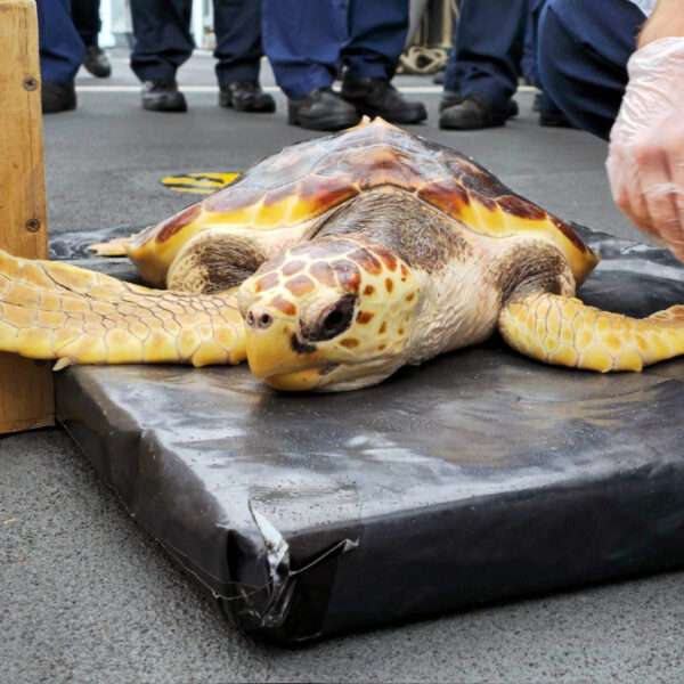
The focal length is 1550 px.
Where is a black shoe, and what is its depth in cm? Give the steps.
Location: (381, 100)
Endpoints: (342, 84), (426, 117)
Apparent span = √((426 − 342)² + (117 − 84)²) = 90 px
Real span ≈ 24.0 cm
Distance = focal length × real span ÷ apparent span = 1550 × 24.0 ÷ 90 = 413.3 cm
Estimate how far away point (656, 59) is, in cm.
182.6
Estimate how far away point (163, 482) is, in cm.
161.9
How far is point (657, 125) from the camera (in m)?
1.807
